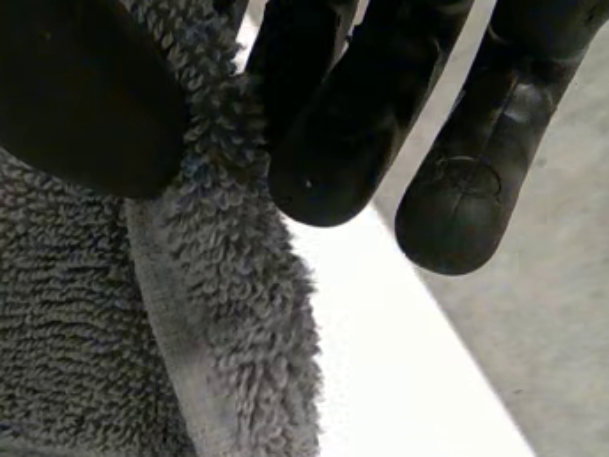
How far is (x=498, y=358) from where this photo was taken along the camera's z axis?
25.34 inches

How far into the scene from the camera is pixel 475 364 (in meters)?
0.647

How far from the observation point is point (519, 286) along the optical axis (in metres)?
0.629

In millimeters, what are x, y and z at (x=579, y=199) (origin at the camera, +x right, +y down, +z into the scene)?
(224, -23, 602)

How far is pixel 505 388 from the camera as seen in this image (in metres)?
0.642

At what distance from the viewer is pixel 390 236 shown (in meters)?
0.654

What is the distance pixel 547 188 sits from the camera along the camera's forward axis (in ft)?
2.002

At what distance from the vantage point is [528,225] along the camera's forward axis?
0.620m

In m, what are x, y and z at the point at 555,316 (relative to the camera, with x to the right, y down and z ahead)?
(0.213, 0.076, 0.620)

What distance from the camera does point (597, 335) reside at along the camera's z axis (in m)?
0.608

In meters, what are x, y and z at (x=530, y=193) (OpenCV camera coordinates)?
(0.189, -0.028, 0.617)

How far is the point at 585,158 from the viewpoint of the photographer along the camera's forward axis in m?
0.596
